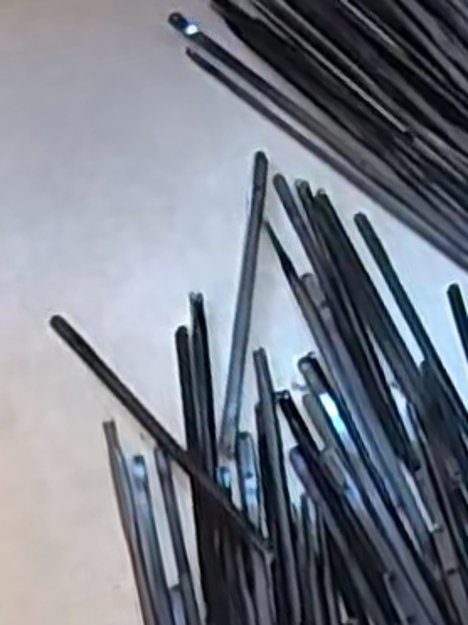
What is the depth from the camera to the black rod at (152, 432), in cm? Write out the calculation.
Edges: (50, 317), (268, 553)
Actual span across the view ≈ 9.3 cm
Apparent span = sqrt((268 - 50)^2 + (553 - 317)^2) = 321 px
Focal length ≈ 1100 px
Depth = focal length * actual span / apparent span = 1100 * 9.3 / 321 = 31.9 cm
